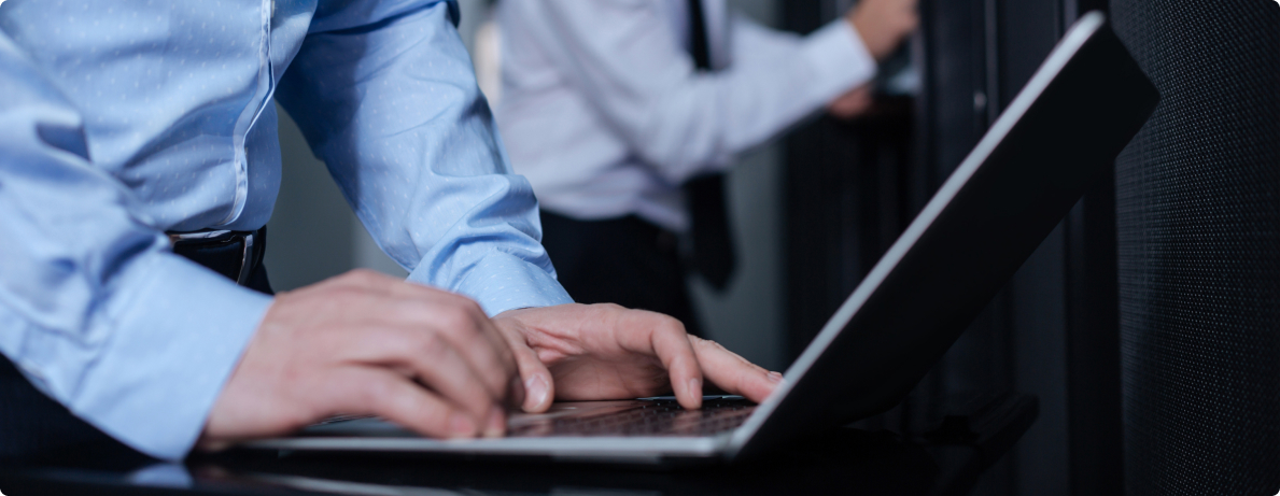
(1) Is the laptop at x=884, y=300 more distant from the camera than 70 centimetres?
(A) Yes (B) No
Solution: B
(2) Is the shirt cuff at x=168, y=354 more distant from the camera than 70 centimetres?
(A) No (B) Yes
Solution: A
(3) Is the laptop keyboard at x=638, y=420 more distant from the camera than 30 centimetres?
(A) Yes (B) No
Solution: A
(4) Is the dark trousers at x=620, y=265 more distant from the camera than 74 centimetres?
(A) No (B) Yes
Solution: B
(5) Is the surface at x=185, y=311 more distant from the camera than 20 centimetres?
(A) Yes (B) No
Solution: A
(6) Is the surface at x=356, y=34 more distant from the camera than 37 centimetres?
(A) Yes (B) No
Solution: A
